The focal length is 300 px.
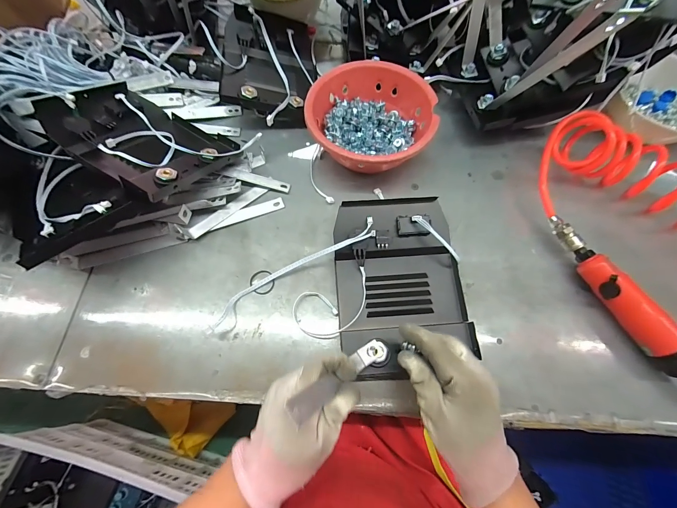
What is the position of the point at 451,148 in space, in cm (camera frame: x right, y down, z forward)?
(18.0, -16.7, 47.6)

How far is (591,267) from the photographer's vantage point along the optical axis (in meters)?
0.363

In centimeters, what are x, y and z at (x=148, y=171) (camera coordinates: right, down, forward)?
(-24.0, -10.3, 37.8)

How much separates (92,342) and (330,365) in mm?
307

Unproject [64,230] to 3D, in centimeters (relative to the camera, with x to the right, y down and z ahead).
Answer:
(-30.4, -2.6, 33.3)

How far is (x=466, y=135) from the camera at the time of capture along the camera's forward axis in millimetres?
489

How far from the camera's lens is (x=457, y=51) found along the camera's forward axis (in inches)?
18.98

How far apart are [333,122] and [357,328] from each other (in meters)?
0.296

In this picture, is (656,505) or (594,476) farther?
(594,476)

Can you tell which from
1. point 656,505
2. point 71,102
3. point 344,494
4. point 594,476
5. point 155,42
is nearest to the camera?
point 344,494

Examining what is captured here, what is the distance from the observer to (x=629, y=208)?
448mm

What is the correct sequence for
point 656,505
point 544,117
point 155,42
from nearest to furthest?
1. point 544,117
2. point 155,42
3. point 656,505

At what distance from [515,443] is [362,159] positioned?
3.657 ft

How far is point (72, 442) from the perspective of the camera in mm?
796

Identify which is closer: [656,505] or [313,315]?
[313,315]

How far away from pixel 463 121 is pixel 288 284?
1.286 ft

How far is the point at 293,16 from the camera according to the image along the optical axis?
0.542 m

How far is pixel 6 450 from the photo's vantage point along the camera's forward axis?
29.95 inches

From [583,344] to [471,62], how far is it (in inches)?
16.71

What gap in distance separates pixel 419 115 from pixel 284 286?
1.040 feet

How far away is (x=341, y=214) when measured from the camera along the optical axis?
0.383m

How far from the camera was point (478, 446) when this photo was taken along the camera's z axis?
0.783ft

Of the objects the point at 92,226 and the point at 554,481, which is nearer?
the point at 92,226
